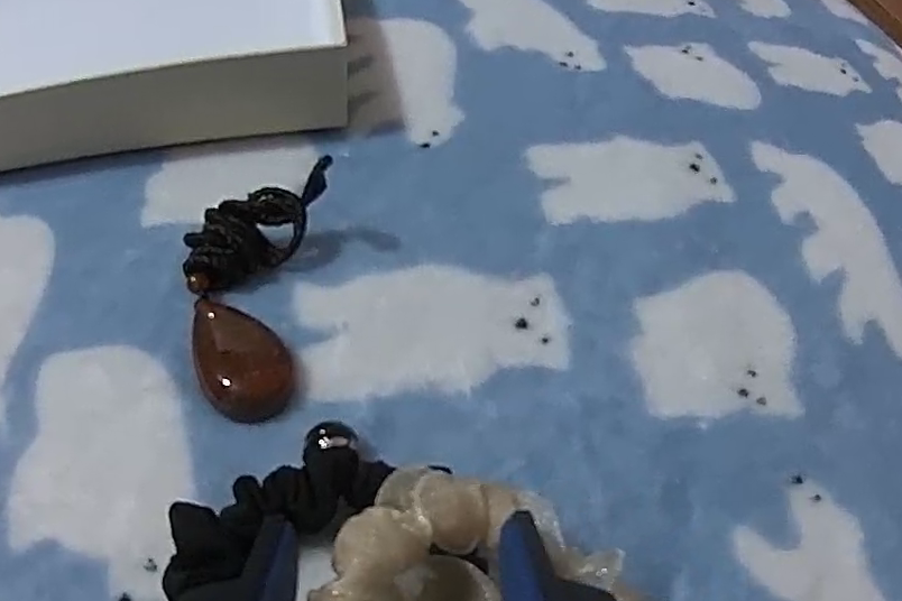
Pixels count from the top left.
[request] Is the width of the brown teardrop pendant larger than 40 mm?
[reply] No.
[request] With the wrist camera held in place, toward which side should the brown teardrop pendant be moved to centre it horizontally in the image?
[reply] Right.
